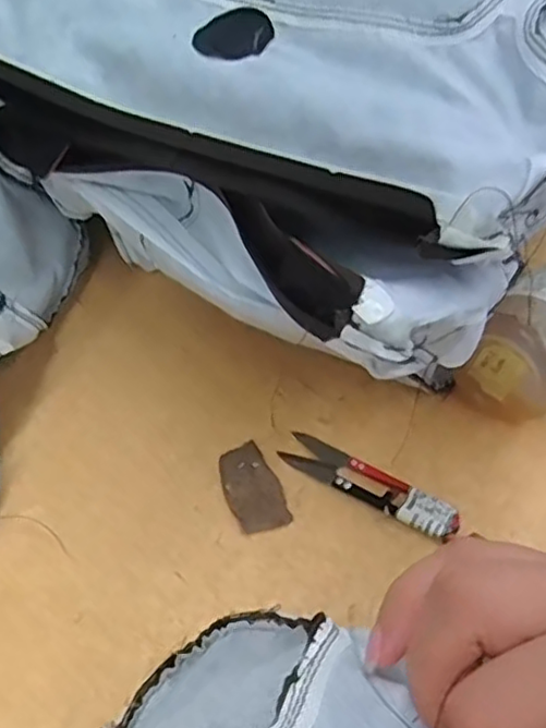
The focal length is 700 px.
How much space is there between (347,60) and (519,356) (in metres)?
0.169

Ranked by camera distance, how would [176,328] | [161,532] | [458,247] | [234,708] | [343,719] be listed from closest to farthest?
[343,719] → [234,708] → [458,247] → [161,532] → [176,328]

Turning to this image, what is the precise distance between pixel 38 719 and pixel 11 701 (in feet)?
0.055

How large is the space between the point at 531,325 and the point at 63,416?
0.274 meters

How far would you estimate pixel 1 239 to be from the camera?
43.8 cm

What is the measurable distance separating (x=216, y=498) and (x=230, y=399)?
73mm

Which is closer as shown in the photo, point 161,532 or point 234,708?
point 234,708

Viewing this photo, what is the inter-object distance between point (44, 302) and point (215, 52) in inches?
7.89

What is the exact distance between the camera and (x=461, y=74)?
0.308 meters

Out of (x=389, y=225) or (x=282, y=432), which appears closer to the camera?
(x=389, y=225)

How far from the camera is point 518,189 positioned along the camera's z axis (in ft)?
0.871

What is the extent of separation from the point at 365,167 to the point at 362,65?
0.187 ft

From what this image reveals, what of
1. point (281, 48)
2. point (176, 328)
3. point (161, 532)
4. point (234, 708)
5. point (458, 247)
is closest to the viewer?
point (234, 708)

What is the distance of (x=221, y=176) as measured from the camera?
13.15 inches

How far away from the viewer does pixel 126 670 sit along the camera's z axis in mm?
323

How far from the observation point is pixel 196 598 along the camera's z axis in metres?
0.346

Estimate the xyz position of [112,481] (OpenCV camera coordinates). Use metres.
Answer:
(-0.092, 0.068, 0.396)

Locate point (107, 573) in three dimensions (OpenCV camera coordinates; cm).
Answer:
(-8.7, 11.0, 35.8)

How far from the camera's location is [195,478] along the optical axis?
0.392 m

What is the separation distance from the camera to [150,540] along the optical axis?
37.0 cm

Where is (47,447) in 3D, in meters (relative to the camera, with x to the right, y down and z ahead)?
(-0.135, 0.050, 0.412)

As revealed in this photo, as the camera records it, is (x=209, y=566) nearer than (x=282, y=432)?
Yes

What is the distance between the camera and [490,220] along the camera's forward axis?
26.3 centimetres
